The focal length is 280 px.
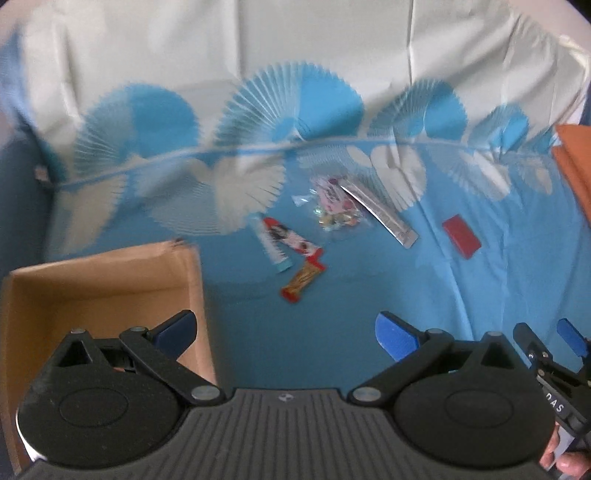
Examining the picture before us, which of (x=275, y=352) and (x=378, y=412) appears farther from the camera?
(x=275, y=352)

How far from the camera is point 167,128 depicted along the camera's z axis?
1.393ft

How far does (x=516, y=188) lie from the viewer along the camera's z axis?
512 mm

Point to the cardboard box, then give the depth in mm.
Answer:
(111, 281), 291 mm

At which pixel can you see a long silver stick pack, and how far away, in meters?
[381,214], 0.441 meters

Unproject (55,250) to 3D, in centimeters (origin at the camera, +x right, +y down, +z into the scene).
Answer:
(-43.1, 0.7, 37.5)

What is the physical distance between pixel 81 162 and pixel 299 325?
0.50 m

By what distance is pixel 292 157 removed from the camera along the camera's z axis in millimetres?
477

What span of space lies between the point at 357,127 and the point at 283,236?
26.0 centimetres

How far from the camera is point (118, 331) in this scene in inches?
12.04

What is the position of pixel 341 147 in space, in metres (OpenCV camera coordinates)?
(0.100, -0.188, 0.493)

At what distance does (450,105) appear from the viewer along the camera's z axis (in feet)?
1.55

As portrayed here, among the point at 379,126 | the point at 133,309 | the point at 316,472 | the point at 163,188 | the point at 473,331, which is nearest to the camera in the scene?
the point at 316,472

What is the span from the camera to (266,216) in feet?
1.43

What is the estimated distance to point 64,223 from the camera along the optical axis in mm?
399

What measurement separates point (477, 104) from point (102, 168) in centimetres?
82.8

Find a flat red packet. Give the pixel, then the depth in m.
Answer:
(462, 236), 0.438 m

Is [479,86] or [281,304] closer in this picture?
[281,304]

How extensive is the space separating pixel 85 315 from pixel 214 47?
0.45 meters

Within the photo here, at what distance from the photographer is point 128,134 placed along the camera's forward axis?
0.41 metres
